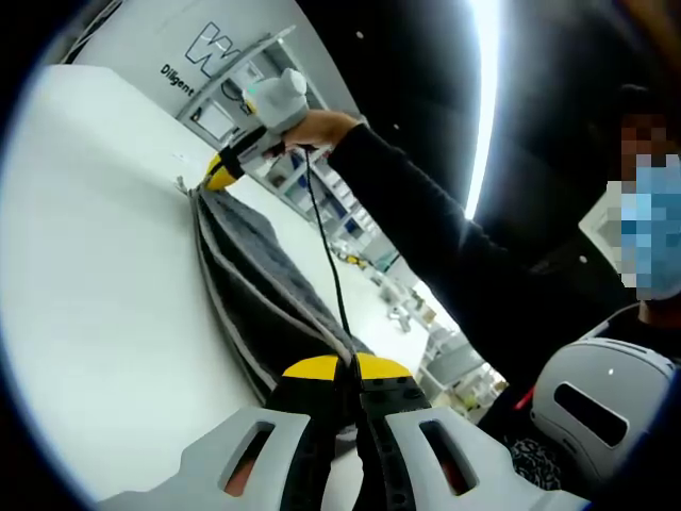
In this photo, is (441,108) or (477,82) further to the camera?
(441,108)

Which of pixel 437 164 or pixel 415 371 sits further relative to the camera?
pixel 437 164

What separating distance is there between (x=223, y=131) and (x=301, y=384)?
2580 mm

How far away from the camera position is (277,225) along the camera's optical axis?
0.641 metres

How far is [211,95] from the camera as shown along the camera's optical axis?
1.707m

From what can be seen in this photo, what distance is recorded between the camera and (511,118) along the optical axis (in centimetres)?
152.8

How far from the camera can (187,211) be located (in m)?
0.239

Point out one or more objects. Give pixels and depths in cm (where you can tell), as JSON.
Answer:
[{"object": "sleeve", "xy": [426, 229], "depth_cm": 29.1}, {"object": "towel", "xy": [255, 272]}]

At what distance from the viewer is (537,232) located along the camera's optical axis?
251.6cm

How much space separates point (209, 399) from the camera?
8.7cm

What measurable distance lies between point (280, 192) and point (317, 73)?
5.851 ft

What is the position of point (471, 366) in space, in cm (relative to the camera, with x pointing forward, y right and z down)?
(89.2, 63.3, 55.6)

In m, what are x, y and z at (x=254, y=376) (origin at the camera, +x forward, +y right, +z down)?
(0.131, -0.062, 0.084)

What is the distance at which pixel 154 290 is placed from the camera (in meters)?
0.112

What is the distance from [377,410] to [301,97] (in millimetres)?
304

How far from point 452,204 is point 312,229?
124.5cm

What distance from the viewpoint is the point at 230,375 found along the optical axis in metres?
0.116

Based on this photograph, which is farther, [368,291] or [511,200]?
[511,200]
